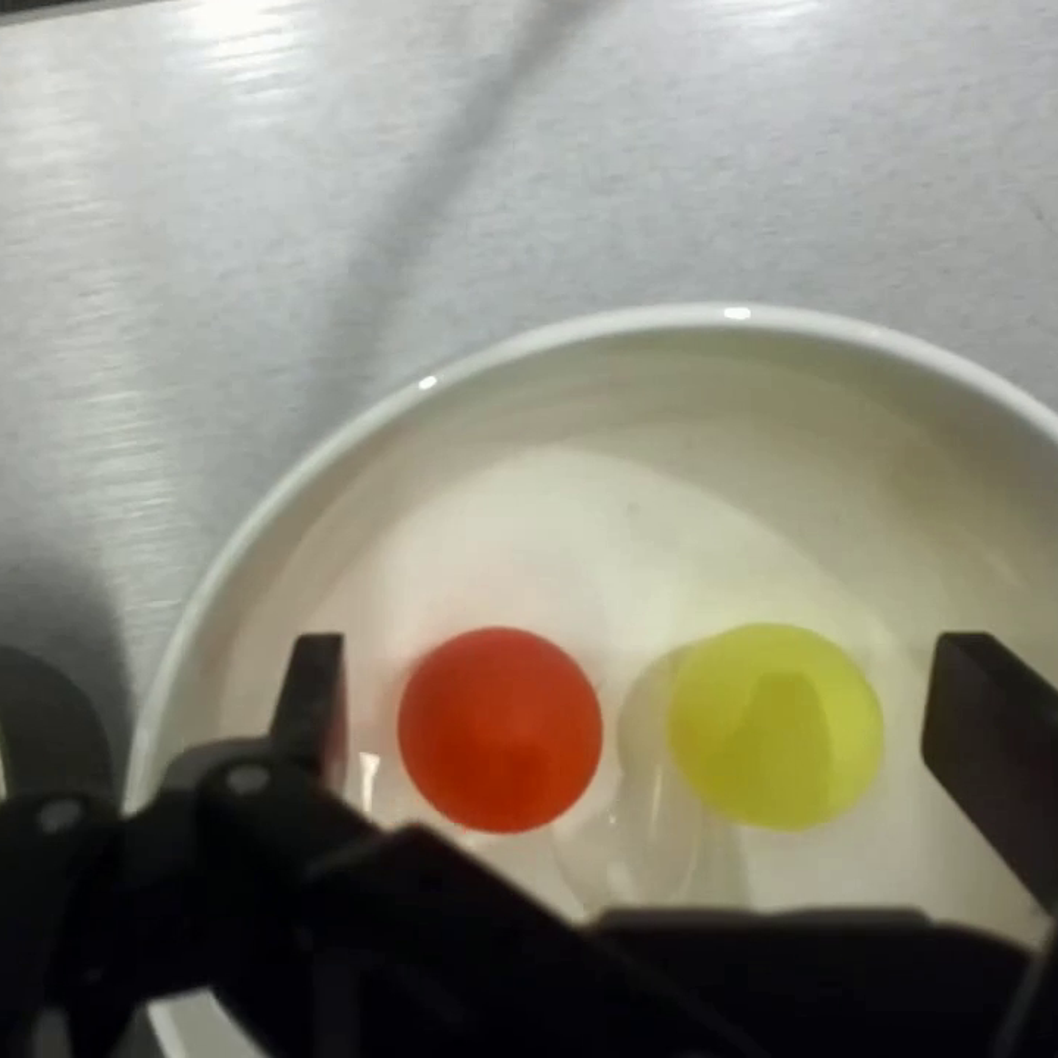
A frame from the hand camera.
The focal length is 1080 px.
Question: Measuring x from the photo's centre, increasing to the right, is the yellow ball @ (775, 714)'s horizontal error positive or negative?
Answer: Positive.

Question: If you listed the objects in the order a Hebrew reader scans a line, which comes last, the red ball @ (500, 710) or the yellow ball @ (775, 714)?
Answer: The red ball.

